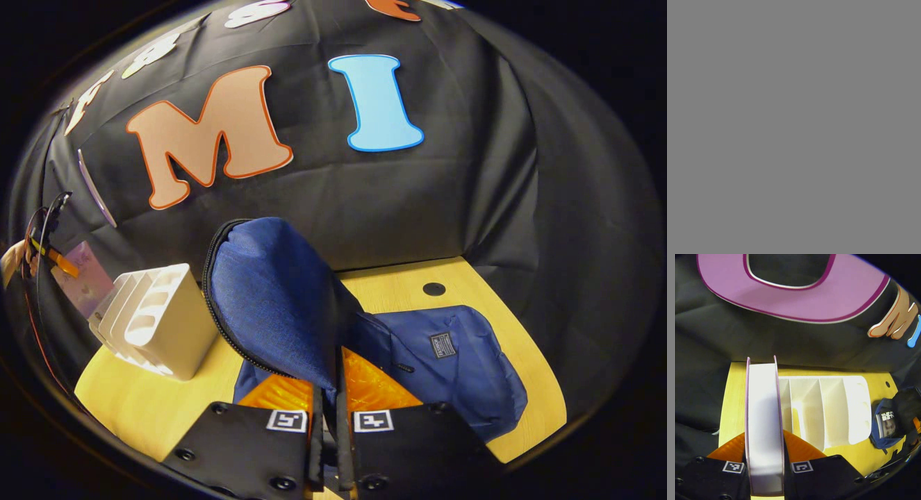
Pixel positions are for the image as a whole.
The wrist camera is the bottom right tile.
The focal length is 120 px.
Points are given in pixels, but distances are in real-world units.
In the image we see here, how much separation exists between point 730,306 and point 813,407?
16.14 inches

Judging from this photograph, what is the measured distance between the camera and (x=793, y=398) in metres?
0.439

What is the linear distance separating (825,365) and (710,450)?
2.714 ft

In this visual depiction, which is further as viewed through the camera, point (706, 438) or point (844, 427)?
point (706, 438)

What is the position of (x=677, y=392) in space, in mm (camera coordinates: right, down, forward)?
(-458, 65, 280)

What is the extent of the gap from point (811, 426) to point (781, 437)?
0.325 meters

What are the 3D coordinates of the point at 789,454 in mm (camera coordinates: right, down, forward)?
(-2, 75, 83)

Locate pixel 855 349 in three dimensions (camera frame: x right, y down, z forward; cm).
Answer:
(22.6, -11.5, 40.9)

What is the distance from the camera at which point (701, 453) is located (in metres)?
0.378

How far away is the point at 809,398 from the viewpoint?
1.406ft

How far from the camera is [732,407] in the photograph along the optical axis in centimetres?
39.9

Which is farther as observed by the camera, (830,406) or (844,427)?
(830,406)

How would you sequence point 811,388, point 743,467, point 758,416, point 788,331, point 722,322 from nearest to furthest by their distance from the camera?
1. point 743,467
2. point 758,416
3. point 722,322
4. point 788,331
5. point 811,388

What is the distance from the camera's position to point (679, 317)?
0.140 meters

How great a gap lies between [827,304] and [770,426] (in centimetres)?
21.1

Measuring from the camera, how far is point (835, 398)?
41.5 cm

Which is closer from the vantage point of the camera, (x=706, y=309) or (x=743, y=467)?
(x=743, y=467)

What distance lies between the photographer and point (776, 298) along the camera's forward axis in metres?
0.167

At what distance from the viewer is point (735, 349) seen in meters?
0.345

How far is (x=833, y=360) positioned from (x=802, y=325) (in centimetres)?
26.4

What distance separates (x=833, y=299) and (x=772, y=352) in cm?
29.3

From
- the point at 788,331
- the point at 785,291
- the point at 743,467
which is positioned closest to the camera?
the point at 743,467

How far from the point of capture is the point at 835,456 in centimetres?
7.2
